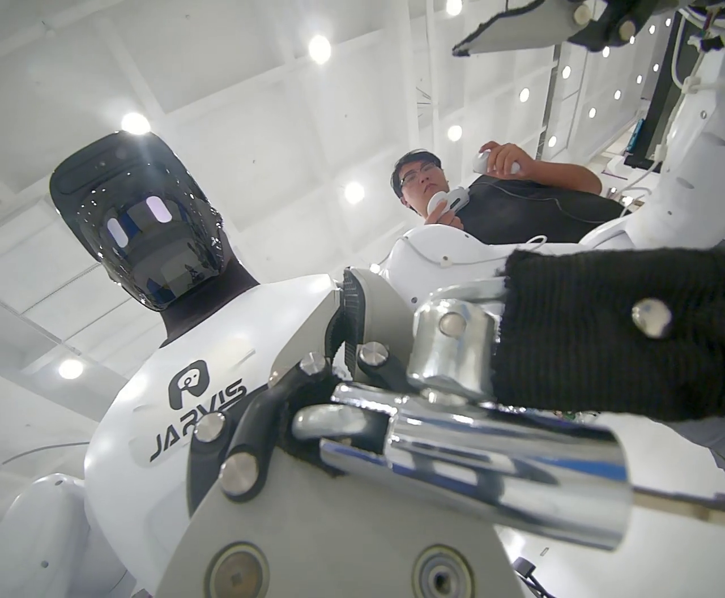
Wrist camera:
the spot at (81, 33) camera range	2.135 meters
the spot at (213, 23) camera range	2.531 meters
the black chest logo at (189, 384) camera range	0.188 meters
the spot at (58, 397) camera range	3.317 meters
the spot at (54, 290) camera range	2.757 meters
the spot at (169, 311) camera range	0.319 meters
